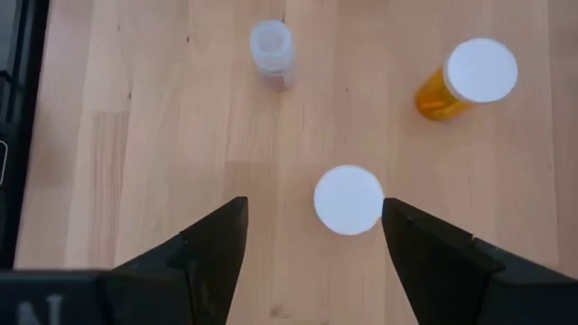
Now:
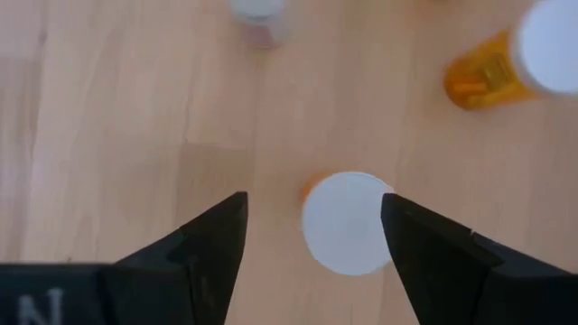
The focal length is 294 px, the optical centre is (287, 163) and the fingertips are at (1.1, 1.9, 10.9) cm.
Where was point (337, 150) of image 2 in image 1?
[340, 158]
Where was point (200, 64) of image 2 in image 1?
[235, 106]
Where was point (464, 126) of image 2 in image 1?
[435, 133]
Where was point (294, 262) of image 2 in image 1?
[316, 245]
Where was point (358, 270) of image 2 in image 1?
[364, 229]
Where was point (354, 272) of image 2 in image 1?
[362, 231]
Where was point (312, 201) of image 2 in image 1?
[319, 192]
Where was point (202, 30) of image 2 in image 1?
[236, 82]
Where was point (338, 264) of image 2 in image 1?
[350, 229]
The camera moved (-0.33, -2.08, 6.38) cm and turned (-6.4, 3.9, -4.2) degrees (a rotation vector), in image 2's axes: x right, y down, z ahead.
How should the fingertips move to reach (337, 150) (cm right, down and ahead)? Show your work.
In image 1: (340, 158)
Lens distortion: small
Corrected for the turn = (340, 158) rotated by (6.4, -3.9, 4.2) degrees = (321, 128)
Parallax in y = 128 - 150 = -22 px
Pixels from centre = 128 - 163 = -35 px
Depth = (focal length · move down - pixels from centre · move ahead) / parallax = (294 · (-2.08) - (-35) · 6.38) / (-22) = (-611.52 - (-223.3)) / (-22) = -388.22 / (-22) = 17.6 cm
Right of the camera = (x - centre x) · depth / focal length = (337 - 287) · 17.6 / 294 = 3.0 cm
Down from the camera = (y - centre y) · depth / focal length = (150 - 163) · 17.6 / 294 = -0.8 cm
Offset = (right, down, depth) - fingertips = (3.0, -0.8, 17.6) - (1.1, 1.9, 10.9) = (1.9, -2.7, 6.7) cm
Between the fingers? no
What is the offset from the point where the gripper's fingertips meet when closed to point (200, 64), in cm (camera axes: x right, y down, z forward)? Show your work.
In image 1: (235, 106)
Lens distortion: small
Corrected for the turn = (235, 106) rotated by (6.4, -3.9, 4.2) degrees = (218, 65)
Parallax in x = 218 - 200 = 18 px
Pixels from centre = 218 - 287 = -69 px
Depth = (focal length · move right - pixels from centre · move ahead) / parallax = (294 · (-0.33) - (-69) · 6.38) / 18 = (-97.02 - (-440.22)) / 18 = 343.2 / 18 = 19.1 cm
Right of the camera = (x - centre x) · depth / focal length = (200 - 287) · 19.1 / 294 = -5.7 cm
Down from the camera = (y - centre y) · depth / focal length = (64 - 163) · 19.1 / 294 = -6.4 cm
Offset = (right, down, depth) - fingertips = (-5.7, -6.4, 19.1) - (1.1, 1.9, 10.9) = (-6.8, -8.3, 8.2) cm
Between the fingers? no
